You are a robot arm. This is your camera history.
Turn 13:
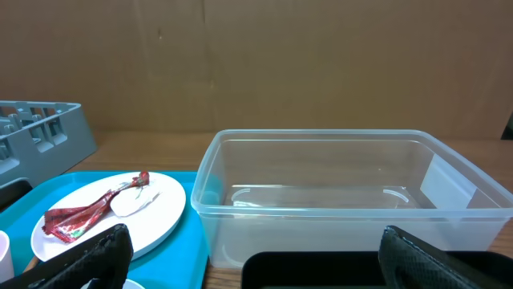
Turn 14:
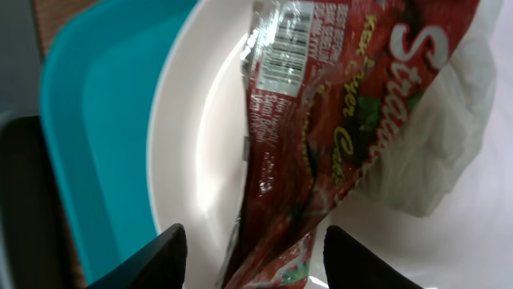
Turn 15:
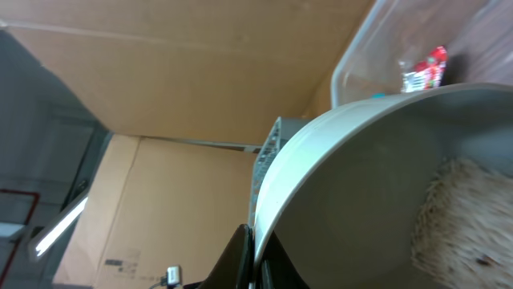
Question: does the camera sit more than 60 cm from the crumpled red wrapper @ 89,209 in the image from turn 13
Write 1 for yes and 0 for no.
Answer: 0

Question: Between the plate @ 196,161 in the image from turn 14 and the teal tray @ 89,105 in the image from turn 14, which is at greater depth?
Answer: teal tray

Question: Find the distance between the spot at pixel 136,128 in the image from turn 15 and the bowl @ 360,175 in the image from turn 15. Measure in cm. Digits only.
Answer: 100.9

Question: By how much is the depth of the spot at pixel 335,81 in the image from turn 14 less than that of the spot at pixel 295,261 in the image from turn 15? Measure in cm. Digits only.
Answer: 5.3

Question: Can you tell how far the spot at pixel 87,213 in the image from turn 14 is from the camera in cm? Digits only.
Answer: 15.4

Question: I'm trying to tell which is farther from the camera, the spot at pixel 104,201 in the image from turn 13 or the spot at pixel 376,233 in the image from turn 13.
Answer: spot at pixel 104,201 in the image from turn 13

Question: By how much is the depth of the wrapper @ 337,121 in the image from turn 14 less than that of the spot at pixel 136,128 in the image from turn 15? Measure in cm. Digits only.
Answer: 92.4

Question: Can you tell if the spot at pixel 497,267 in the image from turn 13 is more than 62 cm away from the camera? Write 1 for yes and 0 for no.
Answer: 0

